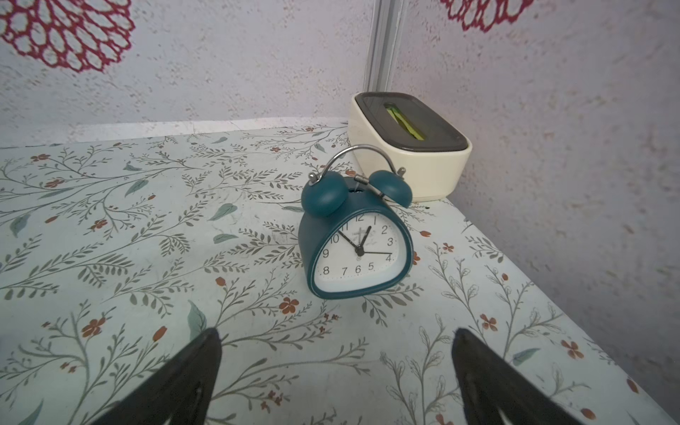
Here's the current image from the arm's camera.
Would the gripper still be short of the lid at x=409, y=126 after advancing 54 cm in the direction it points?
(A) Yes (B) No
(B) No

Need to align with the lid at x=409, y=126: what's my horizontal and vertical correction?
(A) left by 9.8 cm, up by 3.5 cm (B) right by 9.8 cm, down by 3.5 cm (C) left by 9.8 cm, down by 3.5 cm (D) right by 9.8 cm, up by 3.5 cm
(D) right by 9.8 cm, up by 3.5 cm

Is the teal clock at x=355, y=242 further left than the gripper is?
(A) No (B) Yes
(A) No

What's the approach-axis offset to the teal clock from the fingertips?
(A) 4.7 cm (B) 9.4 cm (C) 19.0 cm
(B) 9.4 cm

